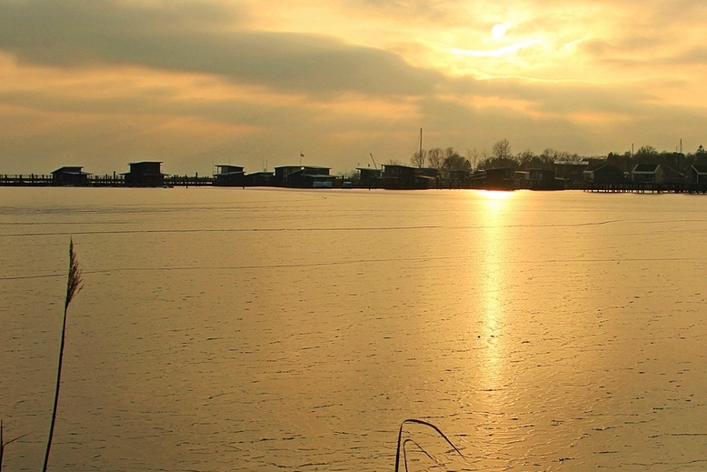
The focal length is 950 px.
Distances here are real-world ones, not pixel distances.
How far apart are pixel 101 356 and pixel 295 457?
396 centimetres

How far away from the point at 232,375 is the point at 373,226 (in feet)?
81.3

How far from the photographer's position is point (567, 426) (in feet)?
24.1

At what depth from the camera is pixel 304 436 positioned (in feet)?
23.5

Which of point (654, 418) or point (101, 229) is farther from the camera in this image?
point (101, 229)

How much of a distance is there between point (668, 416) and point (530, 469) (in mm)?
1815

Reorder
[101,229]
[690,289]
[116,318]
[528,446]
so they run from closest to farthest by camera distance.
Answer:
[528,446] < [116,318] < [690,289] < [101,229]

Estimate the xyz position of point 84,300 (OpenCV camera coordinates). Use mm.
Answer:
(-3807, 933, 13936)

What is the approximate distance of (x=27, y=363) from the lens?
9.66 meters

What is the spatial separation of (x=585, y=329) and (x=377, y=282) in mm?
5520

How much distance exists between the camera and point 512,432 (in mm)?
7203

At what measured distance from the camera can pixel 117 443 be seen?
708 centimetres

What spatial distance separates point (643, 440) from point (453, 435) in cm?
144

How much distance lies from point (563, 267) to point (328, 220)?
66.1ft

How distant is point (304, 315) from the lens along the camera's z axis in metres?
12.7

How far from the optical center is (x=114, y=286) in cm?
1555

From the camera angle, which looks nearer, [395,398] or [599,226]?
[395,398]

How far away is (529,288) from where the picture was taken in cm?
1557

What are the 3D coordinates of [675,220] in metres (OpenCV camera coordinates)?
(13.85, -0.67, 39.89)

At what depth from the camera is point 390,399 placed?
8.18 meters

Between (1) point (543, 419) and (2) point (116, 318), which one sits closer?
(1) point (543, 419)

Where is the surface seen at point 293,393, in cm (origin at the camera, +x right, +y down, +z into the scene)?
(-53, 140, 845)

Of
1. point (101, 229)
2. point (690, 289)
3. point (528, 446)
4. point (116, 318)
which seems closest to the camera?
point (528, 446)
